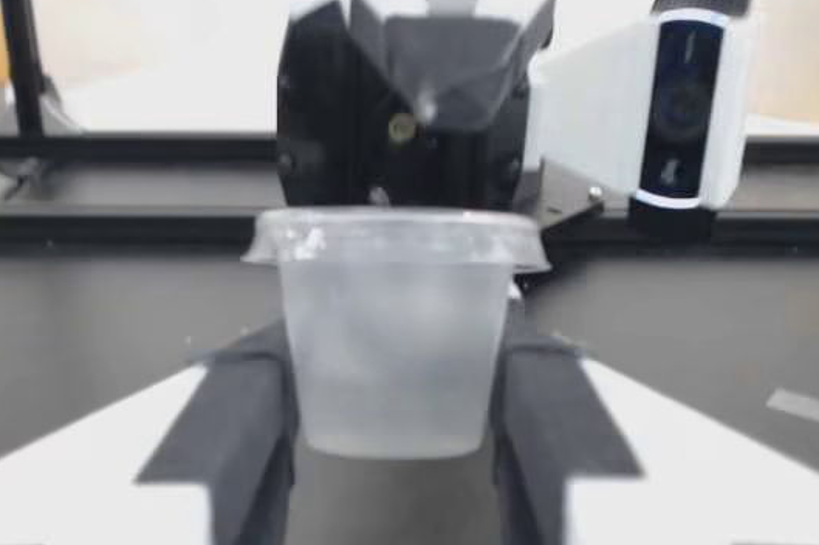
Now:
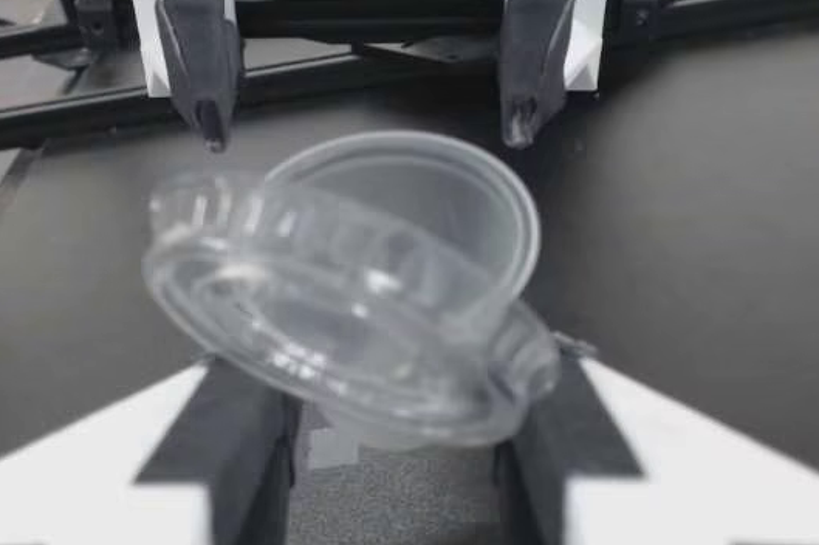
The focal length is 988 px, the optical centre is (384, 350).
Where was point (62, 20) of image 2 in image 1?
[15, 130]
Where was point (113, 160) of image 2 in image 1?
[46, 272]
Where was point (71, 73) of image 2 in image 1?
[13, 182]
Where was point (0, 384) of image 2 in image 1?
out of view
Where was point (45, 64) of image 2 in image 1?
out of view
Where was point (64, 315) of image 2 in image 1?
out of view
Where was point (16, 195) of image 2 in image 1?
out of view
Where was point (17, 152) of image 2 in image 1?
out of view
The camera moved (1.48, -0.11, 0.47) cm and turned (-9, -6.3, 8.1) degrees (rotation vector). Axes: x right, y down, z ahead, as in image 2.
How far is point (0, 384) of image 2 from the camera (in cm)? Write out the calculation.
Same point in image 1: out of view, so can't triangulate
Estimated depth ≈ 43.7 cm
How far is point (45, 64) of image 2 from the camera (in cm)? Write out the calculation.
Same point in image 1: out of view, so can't triangulate
Estimated depth ≈ 80.6 cm
